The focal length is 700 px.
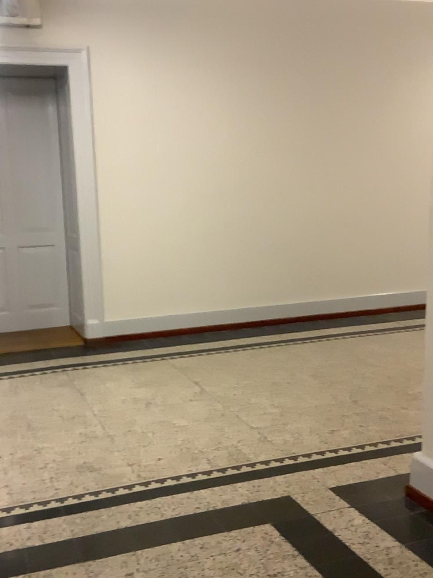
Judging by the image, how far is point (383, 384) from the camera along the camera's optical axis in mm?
4858

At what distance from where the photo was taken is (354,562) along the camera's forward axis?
2.68 meters

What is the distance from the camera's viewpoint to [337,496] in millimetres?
3227

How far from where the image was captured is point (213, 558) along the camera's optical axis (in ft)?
8.85

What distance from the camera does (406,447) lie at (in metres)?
3.81

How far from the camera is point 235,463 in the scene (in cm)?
358

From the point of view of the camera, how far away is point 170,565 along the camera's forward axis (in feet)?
8.70

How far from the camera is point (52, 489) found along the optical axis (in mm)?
3296

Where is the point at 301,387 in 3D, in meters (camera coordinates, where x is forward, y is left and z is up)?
(4.78, -0.57, -0.67)

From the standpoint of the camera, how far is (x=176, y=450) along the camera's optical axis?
3.76 m

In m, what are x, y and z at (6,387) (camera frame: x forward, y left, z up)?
(4.82, 1.47, -0.69)

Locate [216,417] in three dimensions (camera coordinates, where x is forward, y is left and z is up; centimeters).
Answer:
(424, 0, -78)
